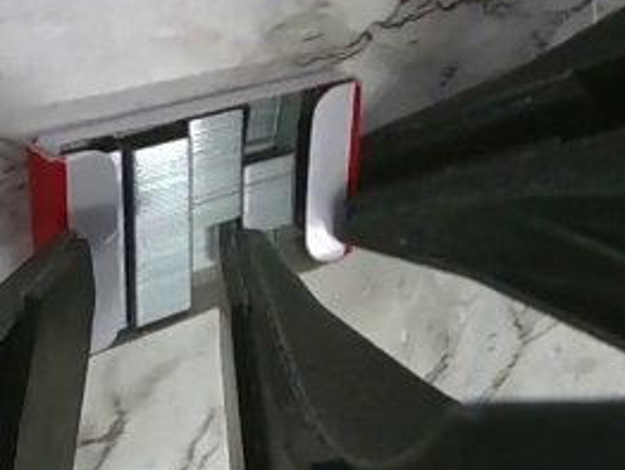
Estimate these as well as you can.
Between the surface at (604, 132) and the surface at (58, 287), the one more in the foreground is the surface at (58, 287).
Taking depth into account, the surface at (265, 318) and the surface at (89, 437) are 9.0 centimeters apart.
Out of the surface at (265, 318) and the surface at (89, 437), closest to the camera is the surface at (265, 318).
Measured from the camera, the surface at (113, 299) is 16.1 centimeters away.
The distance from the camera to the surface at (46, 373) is 10.6 centimeters.
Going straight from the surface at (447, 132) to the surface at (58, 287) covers 9.3 centimeters.
